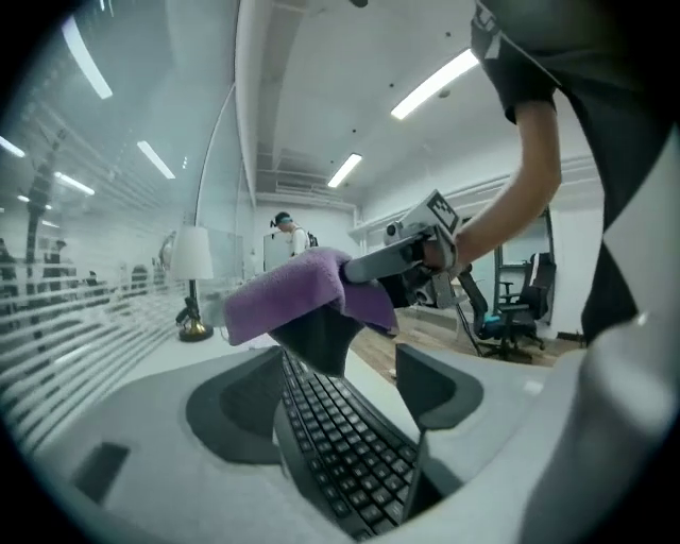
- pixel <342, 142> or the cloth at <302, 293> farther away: pixel <342, 142>
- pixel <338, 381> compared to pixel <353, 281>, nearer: pixel <353, 281>
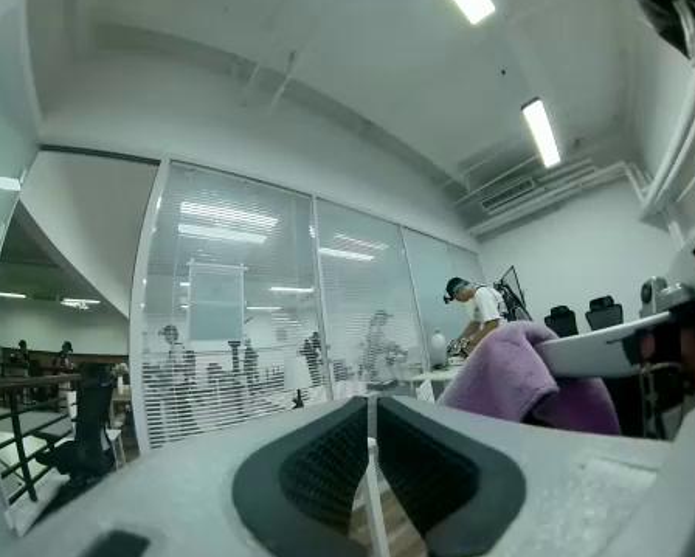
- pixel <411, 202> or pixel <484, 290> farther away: pixel <411, 202>
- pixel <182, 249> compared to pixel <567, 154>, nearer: pixel <182, 249>
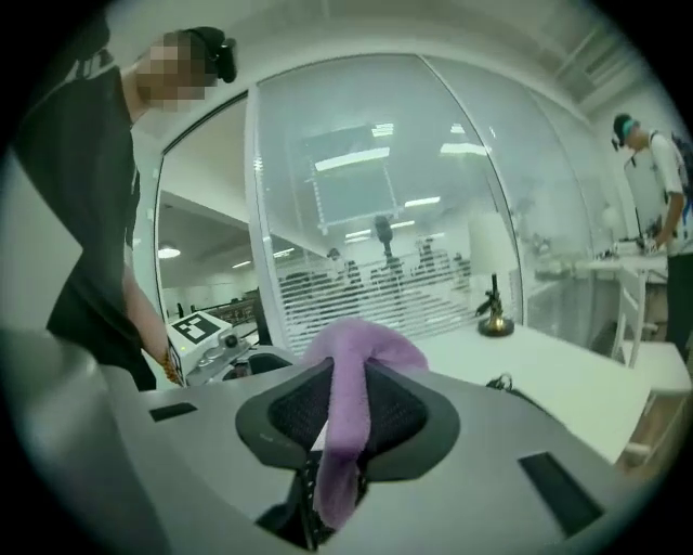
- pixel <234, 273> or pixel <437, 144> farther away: pixel <234, 273>
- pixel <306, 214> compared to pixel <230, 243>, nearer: pixel <306, 214>
